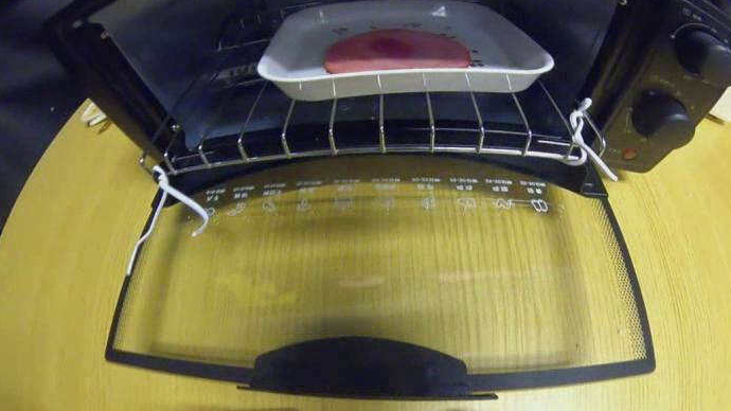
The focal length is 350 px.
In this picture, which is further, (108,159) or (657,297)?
(108,159)

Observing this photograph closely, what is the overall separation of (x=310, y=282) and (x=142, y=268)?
0.433 feet

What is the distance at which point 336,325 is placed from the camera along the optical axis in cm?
17.3

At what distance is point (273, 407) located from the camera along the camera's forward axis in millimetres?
148

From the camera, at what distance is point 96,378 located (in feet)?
0.541

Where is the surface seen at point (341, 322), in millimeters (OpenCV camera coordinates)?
(-13, 70, 174)

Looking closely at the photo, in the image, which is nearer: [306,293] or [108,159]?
[306,293]

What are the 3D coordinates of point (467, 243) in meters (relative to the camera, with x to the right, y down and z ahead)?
(0.059, 0.023, 0.195)

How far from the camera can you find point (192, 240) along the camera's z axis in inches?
8.50

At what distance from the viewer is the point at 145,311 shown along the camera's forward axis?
0.191m

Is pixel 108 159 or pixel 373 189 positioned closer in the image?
pixel 373 189

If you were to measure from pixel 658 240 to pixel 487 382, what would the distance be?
0.579 feet

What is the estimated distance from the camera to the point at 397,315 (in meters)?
0.173

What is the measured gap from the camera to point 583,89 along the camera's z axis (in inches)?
6.12

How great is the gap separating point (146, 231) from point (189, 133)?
9.0cm

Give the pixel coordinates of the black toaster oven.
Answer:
(372, 31)

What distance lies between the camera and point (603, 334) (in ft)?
0.511

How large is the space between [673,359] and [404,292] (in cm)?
18.9
